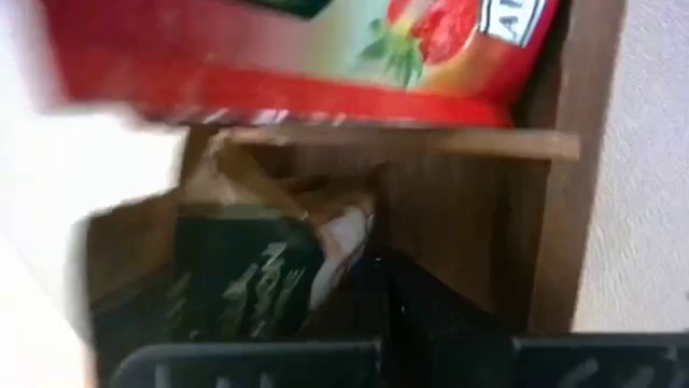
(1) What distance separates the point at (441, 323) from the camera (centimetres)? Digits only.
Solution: 6.1
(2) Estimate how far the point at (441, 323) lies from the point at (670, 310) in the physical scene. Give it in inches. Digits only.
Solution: 3.8
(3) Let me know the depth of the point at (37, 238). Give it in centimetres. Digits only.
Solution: 14.6
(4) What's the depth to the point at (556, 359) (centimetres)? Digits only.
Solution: 3.5
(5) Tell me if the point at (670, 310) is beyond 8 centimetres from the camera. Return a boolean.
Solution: true
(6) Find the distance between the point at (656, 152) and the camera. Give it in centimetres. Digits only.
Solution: 10.0
